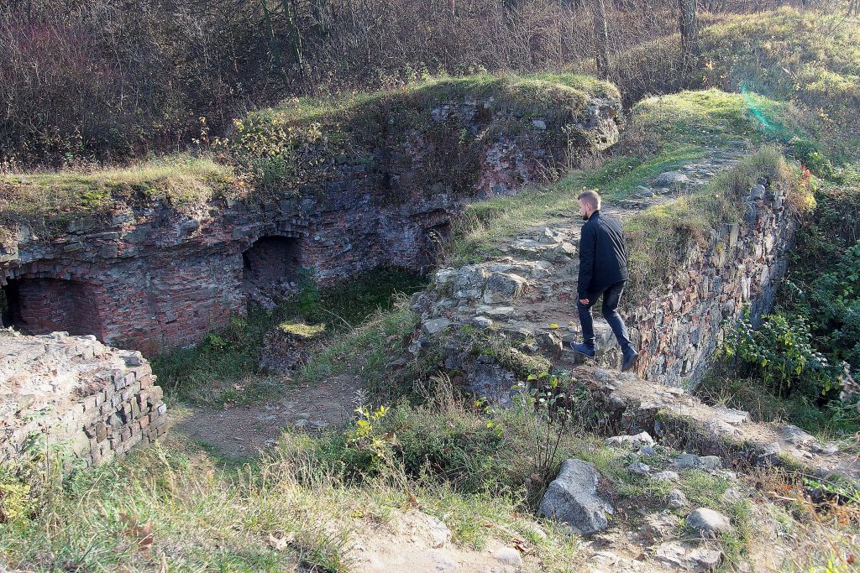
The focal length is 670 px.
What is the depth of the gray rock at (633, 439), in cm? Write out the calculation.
Endpoints: (605, 440), (653, 439)
Physical size ~ 32.5 cm
Size in pixels = sqrt((653 - 605)**2 + (440 - 439)**2) = 48 px
Distance = focal length * physical size / size in pixels = 670 * 32.5 / 48 = 453.6 cm
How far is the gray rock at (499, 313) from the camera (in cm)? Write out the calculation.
Endpoints: (484, 312), (513, 313)
Physical size ~ 25.6 cm
Size in pixels = sqrt((513 - 484)**2 + (313 - 312)**2) = 29 px
Distance = focal length * physical size / size in pixels = 670 * 25.6 / 29 = 591.4 cm
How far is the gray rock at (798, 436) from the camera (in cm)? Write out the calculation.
Endpoints: (781, 429), (815, 441)
Physical size ~ 25.8 cm
Size in pixels = sqrt((815 - 781)**2 + (441 - 429)**2) = 36 px
Distance = focal length * physical size / size in pixels = 670 * 25.8 / 36 = 480.2 cm
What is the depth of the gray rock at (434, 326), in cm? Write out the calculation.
Endpoints: (422, 328), (450, 322)
Physical size ~ 27.0 cm
Size in pixels = sqrt((450 - 422)**2 + (328 - 322)**2) = 29 px
Distance = focal length * physical size / size in pixels = 670 * 27.0 / 29 = 623.8 cm
